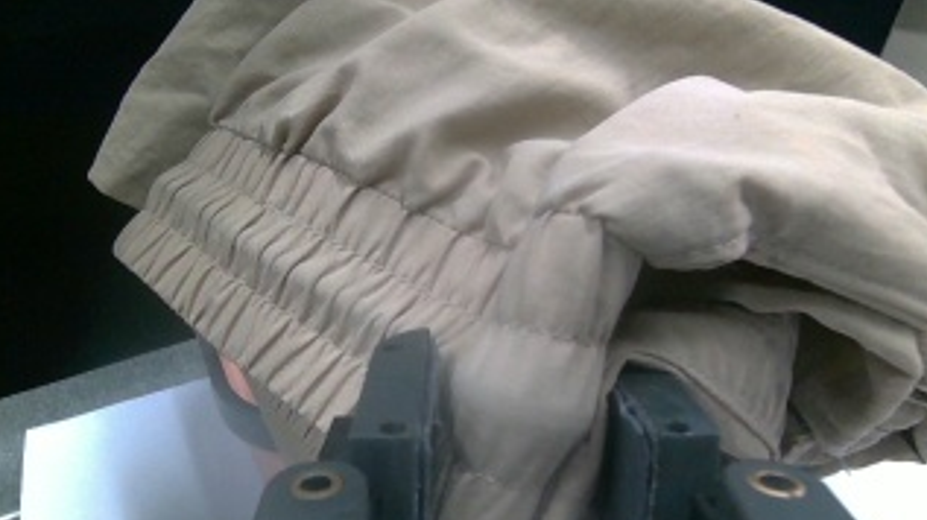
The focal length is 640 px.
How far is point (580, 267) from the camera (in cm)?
8.1
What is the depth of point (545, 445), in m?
0.082
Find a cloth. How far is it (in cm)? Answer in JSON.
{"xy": [519, 392], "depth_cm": 8.2}
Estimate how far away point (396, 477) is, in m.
0.075
